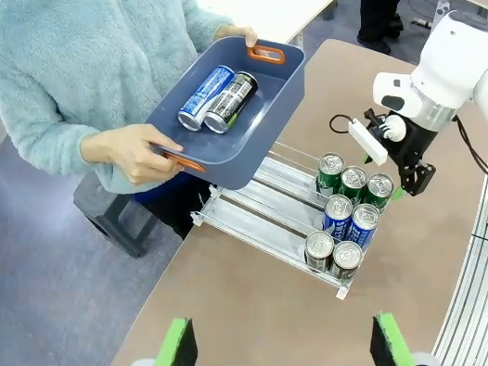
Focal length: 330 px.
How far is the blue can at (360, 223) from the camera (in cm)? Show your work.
Physical span: about 4.5 cm
Opposite edges: (352, 220), (375, 230)
Span in the image = sqrt((375 - 352)^2 + (230 - 220)^2) = 25 px
Depth = focal length * physical span / span in the image = 330 * 4.5 / 25 = 59.4 cm
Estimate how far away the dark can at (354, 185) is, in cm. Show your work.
Physical span: about 4.5 cm
Opposite edges: (341, 181), (364, 188)
Span in the image = sqrt((364 - 341)^2 + (188 - 181)^2) = 24 px
Depth = focal length * physical span / span in the image = 330 * 4.5 / 24 = 61.9 cm
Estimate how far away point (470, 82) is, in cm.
37.0
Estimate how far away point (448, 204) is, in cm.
73.7
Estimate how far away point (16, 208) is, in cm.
190.1
